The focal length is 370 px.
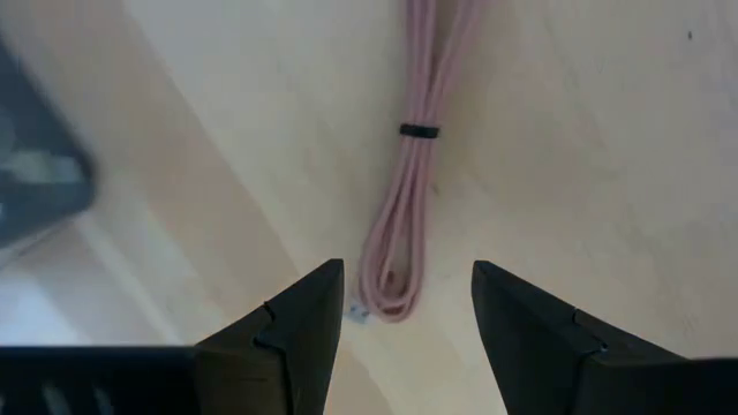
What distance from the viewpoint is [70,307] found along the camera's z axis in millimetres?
209

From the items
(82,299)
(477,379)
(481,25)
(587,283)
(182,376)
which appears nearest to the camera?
(182,376)

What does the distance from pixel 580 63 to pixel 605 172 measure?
0.04 m

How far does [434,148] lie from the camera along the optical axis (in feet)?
0.47

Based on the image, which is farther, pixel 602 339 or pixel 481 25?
pixel 481 25

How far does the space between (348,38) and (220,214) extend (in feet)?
0.33

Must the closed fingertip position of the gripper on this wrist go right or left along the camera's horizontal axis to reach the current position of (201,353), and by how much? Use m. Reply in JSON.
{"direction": "left", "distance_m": 0.027}

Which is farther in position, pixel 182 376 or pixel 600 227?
pixel 600 227

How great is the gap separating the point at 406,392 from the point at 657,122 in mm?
165

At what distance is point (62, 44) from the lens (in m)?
0.16

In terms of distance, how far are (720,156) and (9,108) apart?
28.6 cm

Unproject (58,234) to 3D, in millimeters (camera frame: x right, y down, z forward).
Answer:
(-166, 12, 195)

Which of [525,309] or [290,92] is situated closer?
[525,309]

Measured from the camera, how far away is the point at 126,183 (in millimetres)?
180

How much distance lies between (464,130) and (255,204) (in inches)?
3.89

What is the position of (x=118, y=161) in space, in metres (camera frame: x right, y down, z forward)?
(-0.122, -0.024, 0.177)

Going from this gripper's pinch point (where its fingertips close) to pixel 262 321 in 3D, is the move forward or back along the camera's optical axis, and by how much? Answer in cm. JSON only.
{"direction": "back", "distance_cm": 4.2}

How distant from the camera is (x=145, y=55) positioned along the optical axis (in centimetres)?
16.0

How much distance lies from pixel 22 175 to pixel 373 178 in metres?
0.14

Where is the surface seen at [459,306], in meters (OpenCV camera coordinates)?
(0.040, 0.044, 0.173)

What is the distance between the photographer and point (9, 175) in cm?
14.9

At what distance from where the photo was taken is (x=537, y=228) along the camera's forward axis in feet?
0.52

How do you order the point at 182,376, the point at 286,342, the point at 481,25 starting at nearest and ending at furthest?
1. the point at 182,376
2. the point at 286,342
3. the point at 481,25

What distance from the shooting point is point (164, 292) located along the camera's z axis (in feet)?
0.65

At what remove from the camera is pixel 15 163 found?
152 mm

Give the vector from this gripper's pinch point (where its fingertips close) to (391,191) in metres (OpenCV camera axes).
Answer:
(-0.002, -0.027, 0.043)

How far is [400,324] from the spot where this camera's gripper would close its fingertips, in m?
0.08
